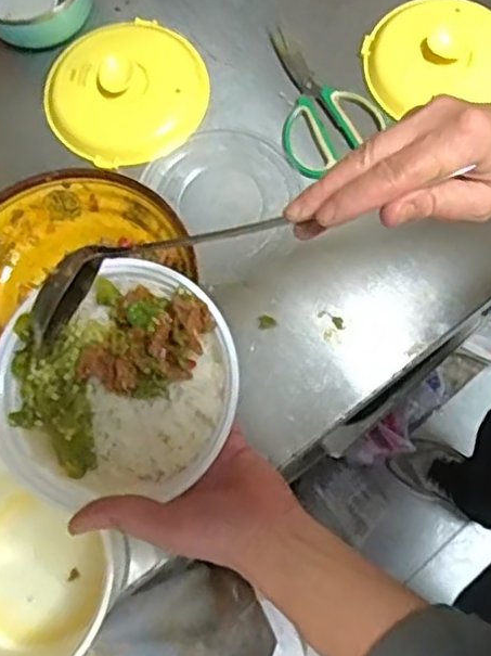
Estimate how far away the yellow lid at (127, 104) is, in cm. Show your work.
Edge pixels: (43, 94), (211, 94)
True span ≈ 17.9 cm
Span in pixels = 211 − 43 = 168 px
Focal length ≈ 700 px
Distance = focal length × true span / span in pixels = 700 × 17.9 / 168 = 74.6 cm
